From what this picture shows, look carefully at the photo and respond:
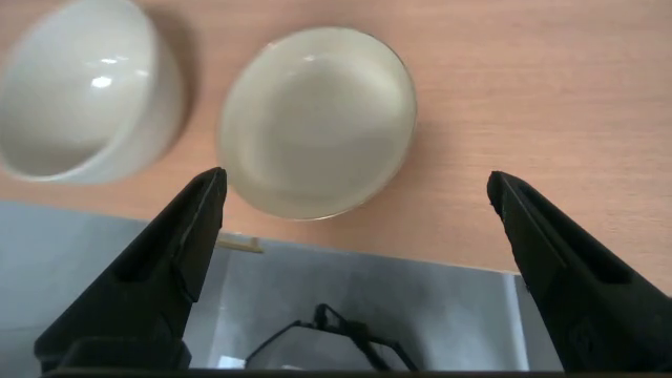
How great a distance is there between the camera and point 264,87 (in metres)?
0.288

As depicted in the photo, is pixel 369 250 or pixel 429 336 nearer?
pixel 369 250

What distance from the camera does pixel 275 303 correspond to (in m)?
1.201

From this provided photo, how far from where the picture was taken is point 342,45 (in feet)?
0.864

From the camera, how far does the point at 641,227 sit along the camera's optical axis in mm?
205

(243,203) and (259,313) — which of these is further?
(259,313)

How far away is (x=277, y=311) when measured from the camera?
3.932 ft

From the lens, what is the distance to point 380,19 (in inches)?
11.08

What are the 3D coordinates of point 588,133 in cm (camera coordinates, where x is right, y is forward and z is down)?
(16.5, 22.3, -3.7)

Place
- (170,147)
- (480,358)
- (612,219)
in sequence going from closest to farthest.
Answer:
(612,219) < (170,147) < (480,358)

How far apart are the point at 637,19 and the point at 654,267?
6.49 inches

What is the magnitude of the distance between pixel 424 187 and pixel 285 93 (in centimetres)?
13.9

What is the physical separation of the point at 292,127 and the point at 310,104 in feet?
0.077

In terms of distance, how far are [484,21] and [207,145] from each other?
0.804 feet

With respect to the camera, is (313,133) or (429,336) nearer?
(313,133)

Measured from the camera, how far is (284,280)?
1.193m

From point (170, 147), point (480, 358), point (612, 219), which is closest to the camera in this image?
point (612, 219)

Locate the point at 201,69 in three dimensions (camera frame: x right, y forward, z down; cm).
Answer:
(-12.6, 31.9, -11.3)

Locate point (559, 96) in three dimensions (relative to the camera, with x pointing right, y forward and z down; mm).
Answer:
(152, 233, -65)

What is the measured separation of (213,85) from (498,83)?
0.238 metres

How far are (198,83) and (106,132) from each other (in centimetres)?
10.4

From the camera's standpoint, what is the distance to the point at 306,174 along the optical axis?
26.7 centimetres

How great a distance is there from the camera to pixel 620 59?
0.751 feet
